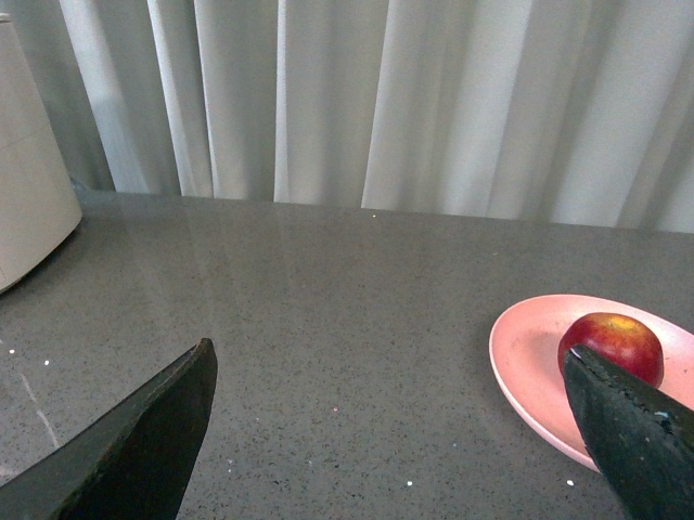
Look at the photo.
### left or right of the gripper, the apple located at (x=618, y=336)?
right

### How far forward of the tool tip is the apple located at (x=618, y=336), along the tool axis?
8.1in

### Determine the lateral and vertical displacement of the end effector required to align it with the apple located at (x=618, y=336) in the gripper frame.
right: 8.7in, then down: 6.4in

